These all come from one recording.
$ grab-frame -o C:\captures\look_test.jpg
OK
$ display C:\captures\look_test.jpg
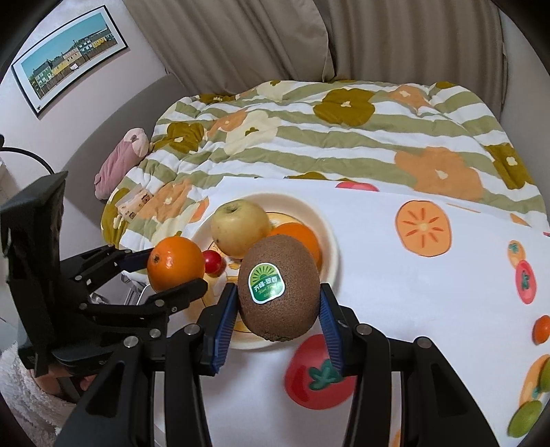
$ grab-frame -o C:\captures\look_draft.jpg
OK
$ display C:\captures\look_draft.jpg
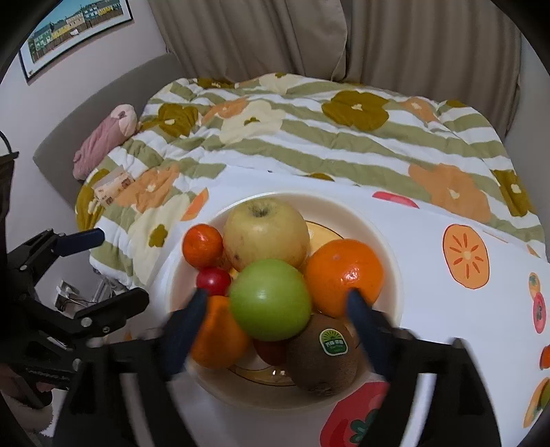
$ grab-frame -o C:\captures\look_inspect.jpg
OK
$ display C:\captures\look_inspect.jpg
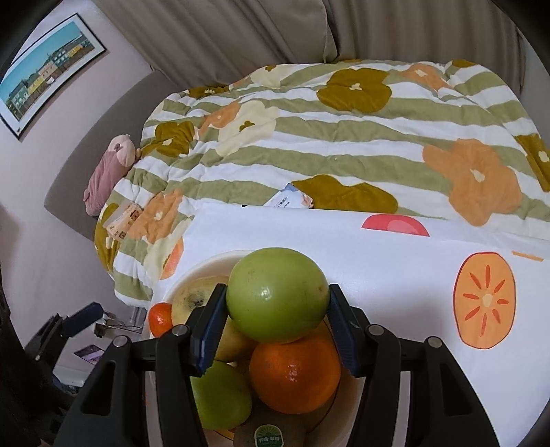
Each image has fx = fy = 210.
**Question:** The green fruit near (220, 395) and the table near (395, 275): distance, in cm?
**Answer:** 15.5 cm.

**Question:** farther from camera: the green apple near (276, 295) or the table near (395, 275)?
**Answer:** The table.

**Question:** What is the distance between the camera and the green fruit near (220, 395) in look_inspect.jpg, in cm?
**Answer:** 9.3 cm.

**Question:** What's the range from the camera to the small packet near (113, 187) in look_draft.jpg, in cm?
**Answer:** 56.2 cm.

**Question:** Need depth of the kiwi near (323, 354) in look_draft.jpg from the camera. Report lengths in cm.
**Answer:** 11.0 cm.

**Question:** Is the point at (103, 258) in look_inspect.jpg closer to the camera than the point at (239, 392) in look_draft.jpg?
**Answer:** No.

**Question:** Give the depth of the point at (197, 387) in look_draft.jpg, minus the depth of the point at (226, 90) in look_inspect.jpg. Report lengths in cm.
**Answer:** -88.0 cm.

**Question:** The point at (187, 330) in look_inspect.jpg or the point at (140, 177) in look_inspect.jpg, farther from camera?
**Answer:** The point at (140, 177) in look_inspect.jpg.

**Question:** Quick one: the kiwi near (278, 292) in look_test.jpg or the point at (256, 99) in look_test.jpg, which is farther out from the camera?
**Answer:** The point at (256, 99) in look_test.jpg.

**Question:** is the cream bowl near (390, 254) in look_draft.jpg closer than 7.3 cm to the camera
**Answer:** No.

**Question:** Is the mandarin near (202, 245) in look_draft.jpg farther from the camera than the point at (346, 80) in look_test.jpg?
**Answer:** No.

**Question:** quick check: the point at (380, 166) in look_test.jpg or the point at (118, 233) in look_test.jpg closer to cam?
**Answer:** The point at (380, 166) in look_test.jpg.

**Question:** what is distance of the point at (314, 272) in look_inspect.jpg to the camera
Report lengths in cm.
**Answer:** 10.8 cm.

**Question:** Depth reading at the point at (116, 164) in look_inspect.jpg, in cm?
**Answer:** 66.9 cm.

